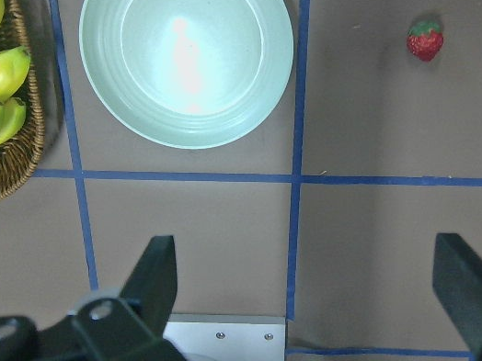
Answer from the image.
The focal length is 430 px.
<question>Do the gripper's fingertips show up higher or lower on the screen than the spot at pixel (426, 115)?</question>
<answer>lower</answer>
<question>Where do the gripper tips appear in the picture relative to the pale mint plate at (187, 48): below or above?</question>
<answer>below</answer>
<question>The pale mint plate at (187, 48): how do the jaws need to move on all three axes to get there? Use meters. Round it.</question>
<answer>left 0.10 meters, then up 0.07 meters, then forward 0.28 meters</answer>
